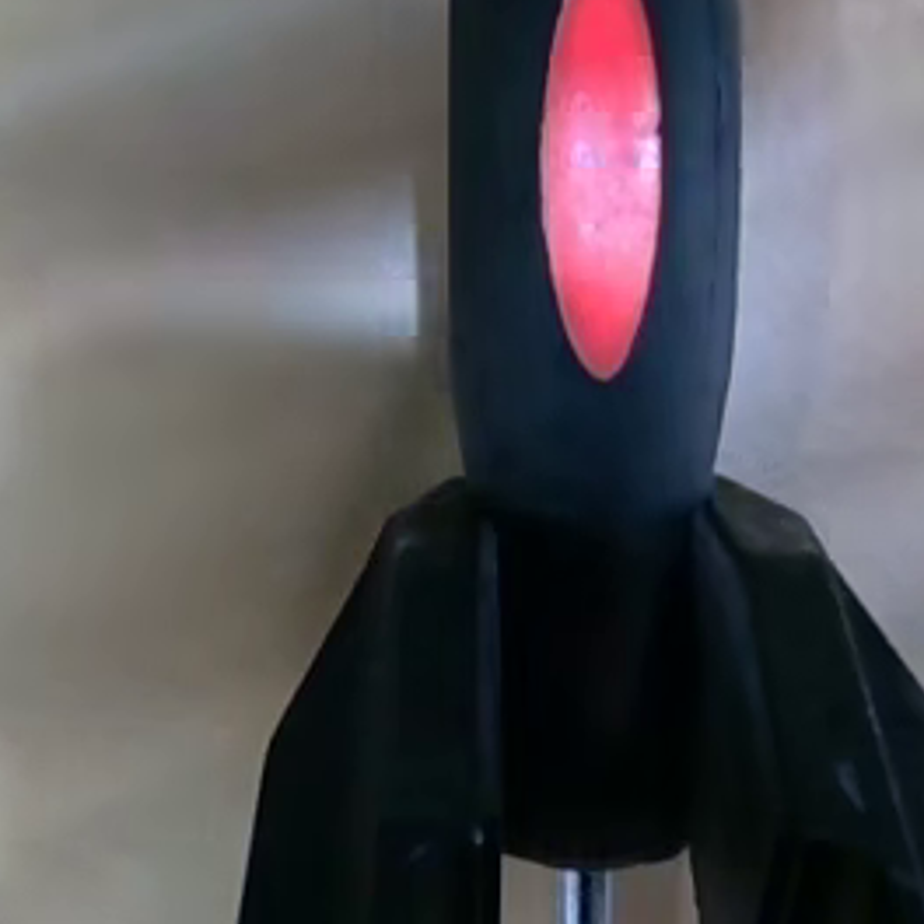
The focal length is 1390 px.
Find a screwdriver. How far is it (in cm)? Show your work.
Location: (586, 274)
Edges: (456, 402), (722, 402)
Apparent span = 722 - 456 = 266 px
Real span: about 2.0 cm
Distance = focal length * real span / apparent span = 1390 * 2.0 / 266 = 10.5 cm
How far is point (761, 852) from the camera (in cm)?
8.3
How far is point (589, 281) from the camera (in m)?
0.102
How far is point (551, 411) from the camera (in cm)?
10.4
